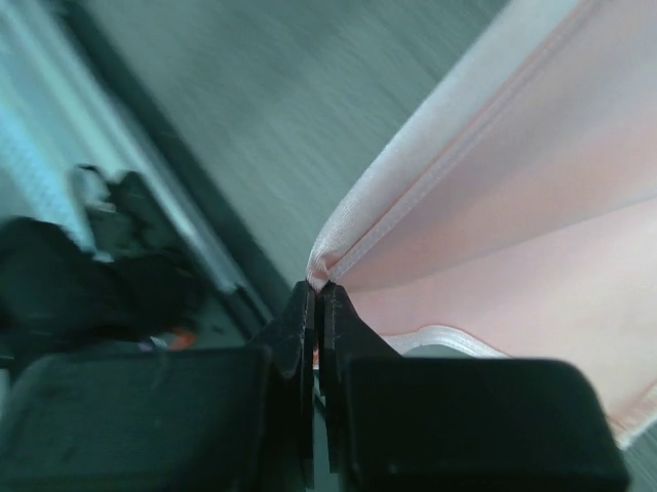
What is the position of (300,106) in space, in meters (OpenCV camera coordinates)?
(-0.020, -0.095, 0.273)

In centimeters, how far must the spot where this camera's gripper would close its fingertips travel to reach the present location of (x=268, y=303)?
15.9

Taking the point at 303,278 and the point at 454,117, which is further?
the point at 303,278

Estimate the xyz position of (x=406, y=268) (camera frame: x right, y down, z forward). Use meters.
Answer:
(0.038, 0.011, 0.202)

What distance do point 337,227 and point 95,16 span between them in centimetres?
33.9

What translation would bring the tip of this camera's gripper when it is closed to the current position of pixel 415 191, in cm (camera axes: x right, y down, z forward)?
(3.3, -3.8, -0.5)

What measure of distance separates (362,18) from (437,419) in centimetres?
27.2

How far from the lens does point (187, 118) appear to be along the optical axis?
0.308 meters

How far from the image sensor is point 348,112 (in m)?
0.261

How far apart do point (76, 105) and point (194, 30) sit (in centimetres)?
13.7

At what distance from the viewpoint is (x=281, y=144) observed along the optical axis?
0.281 meters

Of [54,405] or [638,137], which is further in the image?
[638,137]

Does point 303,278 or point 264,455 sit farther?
point 303,278

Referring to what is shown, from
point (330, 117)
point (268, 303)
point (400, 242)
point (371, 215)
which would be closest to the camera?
point (371, 215)

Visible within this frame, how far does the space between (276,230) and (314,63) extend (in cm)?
11.6

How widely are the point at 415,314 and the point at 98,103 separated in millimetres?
316

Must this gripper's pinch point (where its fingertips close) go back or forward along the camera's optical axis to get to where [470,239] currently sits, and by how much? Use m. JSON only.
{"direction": "forward", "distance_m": 0.056}

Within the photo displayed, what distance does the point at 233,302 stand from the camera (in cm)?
30.7

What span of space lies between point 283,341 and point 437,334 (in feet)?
0.513

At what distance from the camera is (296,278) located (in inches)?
11.25

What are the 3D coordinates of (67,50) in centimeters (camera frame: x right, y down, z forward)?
(-23.0, -17.0, 34.7)

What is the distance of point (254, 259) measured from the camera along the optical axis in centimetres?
30.1

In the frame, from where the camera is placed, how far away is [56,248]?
0.217 meters

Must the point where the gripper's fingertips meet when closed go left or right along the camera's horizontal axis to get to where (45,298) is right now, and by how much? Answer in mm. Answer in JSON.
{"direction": "left", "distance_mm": 139}

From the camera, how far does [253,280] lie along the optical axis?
0.304 meters

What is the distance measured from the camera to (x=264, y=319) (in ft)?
1.004

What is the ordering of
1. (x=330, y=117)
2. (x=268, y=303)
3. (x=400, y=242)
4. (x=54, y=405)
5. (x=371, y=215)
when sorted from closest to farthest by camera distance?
(x=54, y=405) → (x=371, y=215) → (x=400, y=242) → (x=330, y=117) → (x=268, y=303)
